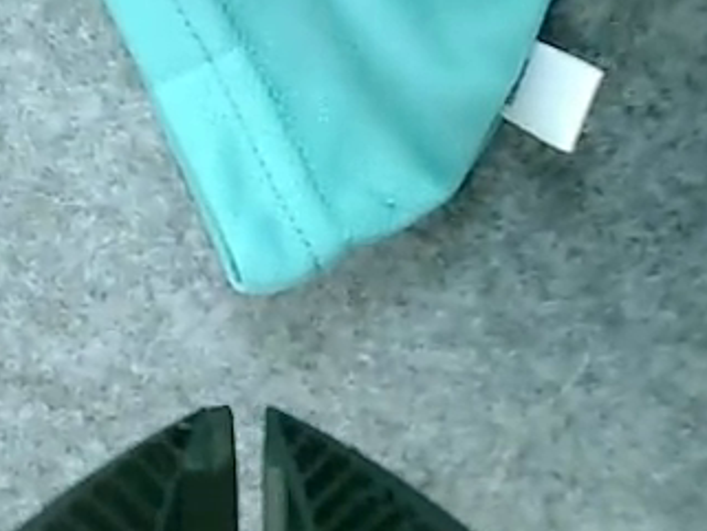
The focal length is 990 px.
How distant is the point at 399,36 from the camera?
0.154 m

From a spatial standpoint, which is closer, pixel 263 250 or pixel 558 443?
pixel 263 250

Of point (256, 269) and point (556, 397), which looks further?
point (556, 397)

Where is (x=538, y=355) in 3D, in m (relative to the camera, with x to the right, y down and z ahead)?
(0.033, 0.016, 0.181)

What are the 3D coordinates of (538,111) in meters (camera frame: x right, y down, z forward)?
(0.029, -0.024, 0.159)

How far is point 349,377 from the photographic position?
185 mm

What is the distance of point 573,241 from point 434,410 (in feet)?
0.130

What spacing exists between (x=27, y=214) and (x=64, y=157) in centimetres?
1.3

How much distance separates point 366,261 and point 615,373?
0.159 ft

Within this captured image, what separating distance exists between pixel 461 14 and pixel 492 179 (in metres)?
0.032

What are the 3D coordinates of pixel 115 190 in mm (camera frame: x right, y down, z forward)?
(-44, -14, 179)

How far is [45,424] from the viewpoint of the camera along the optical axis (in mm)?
192

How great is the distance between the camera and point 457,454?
0.186 meters

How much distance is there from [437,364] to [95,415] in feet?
0.219

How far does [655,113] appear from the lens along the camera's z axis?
0.170 meters

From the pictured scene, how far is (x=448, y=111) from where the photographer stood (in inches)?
6.23

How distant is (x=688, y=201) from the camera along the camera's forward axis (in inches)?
6.80

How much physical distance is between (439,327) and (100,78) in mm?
75

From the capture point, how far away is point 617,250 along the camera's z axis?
176mm

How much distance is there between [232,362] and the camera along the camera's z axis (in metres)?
0.186
